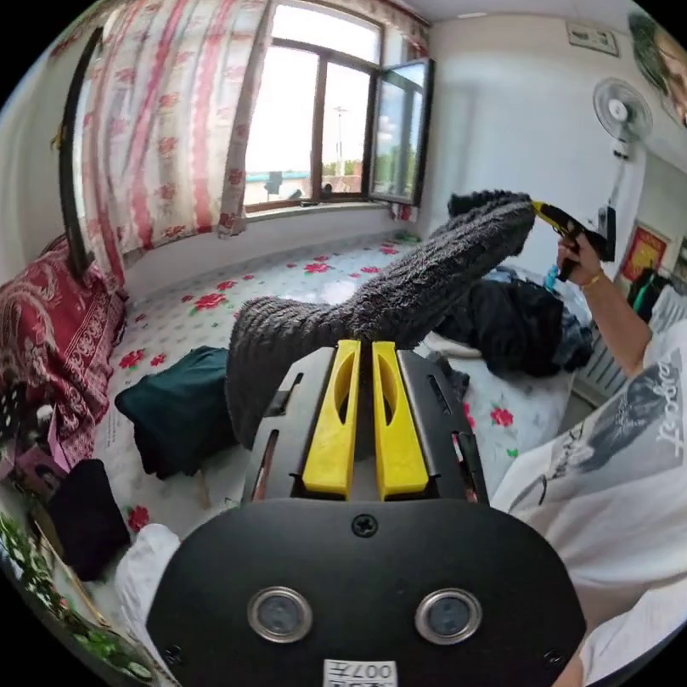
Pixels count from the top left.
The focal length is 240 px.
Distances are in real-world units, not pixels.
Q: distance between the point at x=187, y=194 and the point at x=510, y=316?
About 2.23 meters
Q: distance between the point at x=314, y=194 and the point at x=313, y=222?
About 0.39 meters
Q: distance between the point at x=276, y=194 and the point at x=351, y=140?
About 1.06 meters
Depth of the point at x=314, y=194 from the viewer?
About 2.22 meters
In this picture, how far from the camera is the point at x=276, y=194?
About 2.01 meters
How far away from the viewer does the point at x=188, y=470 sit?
About 0.59 meters
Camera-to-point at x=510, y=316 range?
About 1.00 meters
